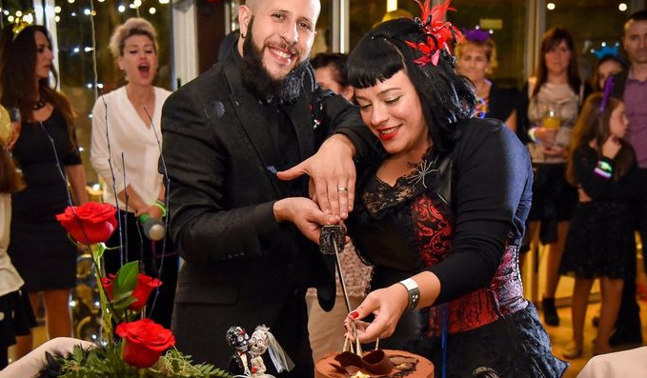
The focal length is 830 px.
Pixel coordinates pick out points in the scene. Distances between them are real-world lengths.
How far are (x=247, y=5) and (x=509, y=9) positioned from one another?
4.10 meters

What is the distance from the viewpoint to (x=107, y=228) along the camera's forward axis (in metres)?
1.28

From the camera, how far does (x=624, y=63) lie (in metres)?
5.25

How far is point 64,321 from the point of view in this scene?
13.5ft

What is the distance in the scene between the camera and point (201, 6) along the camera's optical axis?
4712 millimetres

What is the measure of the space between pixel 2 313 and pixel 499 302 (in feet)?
7.55

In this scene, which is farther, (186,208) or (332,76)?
(332,76)

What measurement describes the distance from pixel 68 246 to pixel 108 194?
35 centimetres

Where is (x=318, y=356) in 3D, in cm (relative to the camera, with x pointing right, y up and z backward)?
(-2, -67, -332)

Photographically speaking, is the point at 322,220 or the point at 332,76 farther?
the point at 332,76

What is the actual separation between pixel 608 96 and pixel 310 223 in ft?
10.8

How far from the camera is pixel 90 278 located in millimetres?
4505

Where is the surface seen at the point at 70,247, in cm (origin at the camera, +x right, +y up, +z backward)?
(-123, -28, -406)

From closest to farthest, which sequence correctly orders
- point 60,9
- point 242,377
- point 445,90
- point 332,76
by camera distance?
1. point 242,377
2. point 445,90
3. point 332,76
4. point 60,9

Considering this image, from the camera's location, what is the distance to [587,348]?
4.79 meters

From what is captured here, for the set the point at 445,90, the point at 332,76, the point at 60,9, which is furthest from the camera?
the point at 60,9

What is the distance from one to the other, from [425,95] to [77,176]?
8.91 ft

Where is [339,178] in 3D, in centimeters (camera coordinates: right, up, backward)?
(3, 2, -179)

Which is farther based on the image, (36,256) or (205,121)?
(36,256)

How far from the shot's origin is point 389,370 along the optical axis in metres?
1.37

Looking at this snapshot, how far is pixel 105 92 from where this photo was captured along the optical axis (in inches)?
177

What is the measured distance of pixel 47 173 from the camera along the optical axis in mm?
3982

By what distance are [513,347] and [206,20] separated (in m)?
3.36
